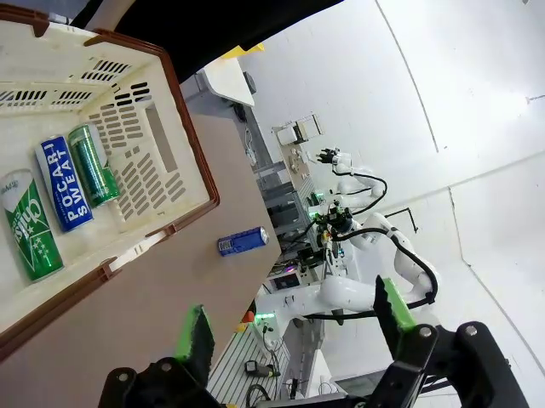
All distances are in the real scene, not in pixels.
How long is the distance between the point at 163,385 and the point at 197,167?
0.37 m

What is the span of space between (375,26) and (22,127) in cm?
361.0

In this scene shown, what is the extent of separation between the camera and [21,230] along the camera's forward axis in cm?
28.3

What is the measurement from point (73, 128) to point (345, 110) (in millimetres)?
3297

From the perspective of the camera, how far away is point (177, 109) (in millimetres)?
420

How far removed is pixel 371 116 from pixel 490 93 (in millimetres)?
1563

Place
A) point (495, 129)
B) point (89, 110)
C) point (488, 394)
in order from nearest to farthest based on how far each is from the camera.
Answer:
point (488, 394) → point (89, 110) → point (495, 129)

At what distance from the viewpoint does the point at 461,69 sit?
2.82 m

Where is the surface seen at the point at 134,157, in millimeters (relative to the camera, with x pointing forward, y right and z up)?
(457, -213, 84)

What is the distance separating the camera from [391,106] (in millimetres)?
3178

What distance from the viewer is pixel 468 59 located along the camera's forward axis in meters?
2.76

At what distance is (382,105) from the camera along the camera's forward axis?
10.498 feet

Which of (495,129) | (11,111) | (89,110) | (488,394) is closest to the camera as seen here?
(488,394)

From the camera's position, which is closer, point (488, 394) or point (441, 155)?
point (488, 394)

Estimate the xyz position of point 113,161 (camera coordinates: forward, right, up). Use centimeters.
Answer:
(46.7, -25.7, 8.3)

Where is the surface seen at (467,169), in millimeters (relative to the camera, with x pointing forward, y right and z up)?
(3144, 2375, 490)

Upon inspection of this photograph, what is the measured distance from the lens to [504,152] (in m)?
2.96

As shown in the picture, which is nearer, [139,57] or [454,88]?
[139,57]

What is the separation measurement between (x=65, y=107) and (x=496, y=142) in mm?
4060

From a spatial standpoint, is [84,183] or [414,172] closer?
[84,183]

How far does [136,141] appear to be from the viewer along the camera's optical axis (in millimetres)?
449

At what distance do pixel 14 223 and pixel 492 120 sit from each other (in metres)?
4.12

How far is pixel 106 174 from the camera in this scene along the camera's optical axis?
1.430ft
